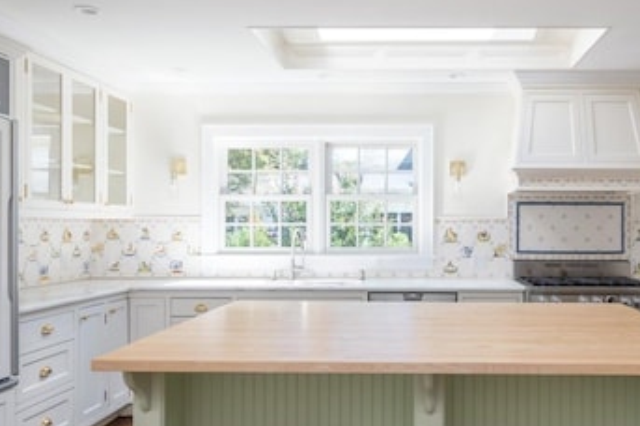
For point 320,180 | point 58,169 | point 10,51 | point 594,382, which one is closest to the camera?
point 594,382

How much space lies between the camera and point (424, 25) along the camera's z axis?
304 cm

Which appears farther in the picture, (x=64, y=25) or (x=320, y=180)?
(x=320, y=180)

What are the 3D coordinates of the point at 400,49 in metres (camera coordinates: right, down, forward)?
(0.56, -1.11, 3.89)

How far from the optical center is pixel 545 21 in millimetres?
2864

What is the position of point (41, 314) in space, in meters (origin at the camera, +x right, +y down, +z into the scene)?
(-1.43, 0.54, 3.32)

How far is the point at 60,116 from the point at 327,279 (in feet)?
6.86

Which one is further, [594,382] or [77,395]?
[77,395]

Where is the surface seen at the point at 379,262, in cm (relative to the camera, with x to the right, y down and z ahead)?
(49, 40, 453)

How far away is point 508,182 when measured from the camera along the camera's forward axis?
4273mm

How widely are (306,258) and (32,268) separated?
1.84 m

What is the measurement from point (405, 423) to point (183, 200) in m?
3.26

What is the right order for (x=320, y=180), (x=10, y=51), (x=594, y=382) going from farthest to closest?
(x=320, y=180) > (x=10, y=51) > (x=594, y=382)

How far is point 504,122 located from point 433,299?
1.55 metres

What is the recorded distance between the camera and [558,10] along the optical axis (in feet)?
8.90

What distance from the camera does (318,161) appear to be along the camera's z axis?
4.69 m

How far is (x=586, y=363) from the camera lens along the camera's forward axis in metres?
1.52

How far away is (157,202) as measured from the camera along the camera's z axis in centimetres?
488

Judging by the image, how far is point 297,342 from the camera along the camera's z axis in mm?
1915

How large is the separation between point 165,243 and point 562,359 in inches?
150

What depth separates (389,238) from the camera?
461 cm

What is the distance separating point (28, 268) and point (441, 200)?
2.90 metres

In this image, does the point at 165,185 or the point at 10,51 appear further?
the point at 165,185
